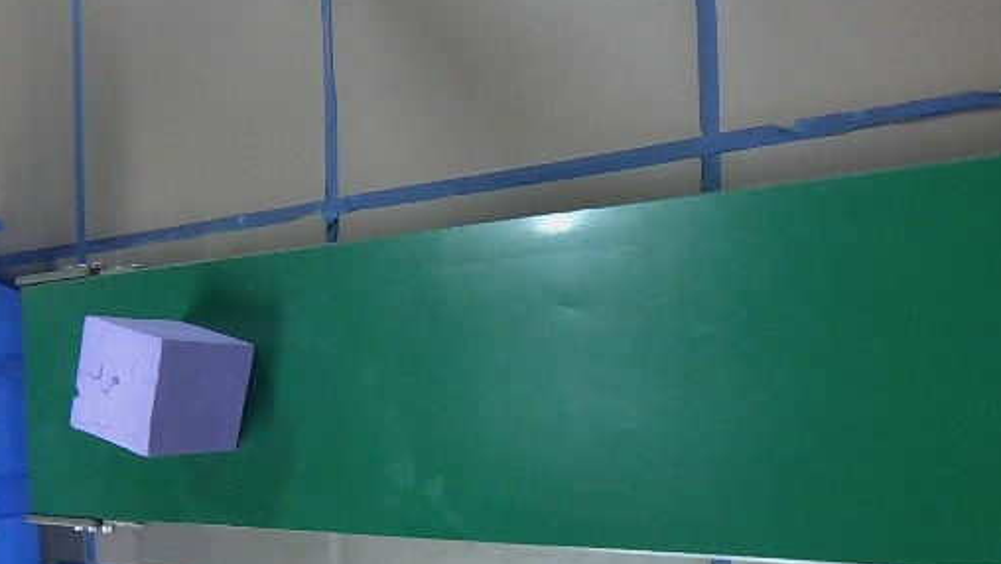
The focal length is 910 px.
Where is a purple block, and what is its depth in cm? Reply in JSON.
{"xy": [160, 385], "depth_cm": 45.8}
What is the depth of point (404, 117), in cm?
53.4
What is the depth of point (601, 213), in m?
0.40
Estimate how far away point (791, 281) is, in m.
0.36
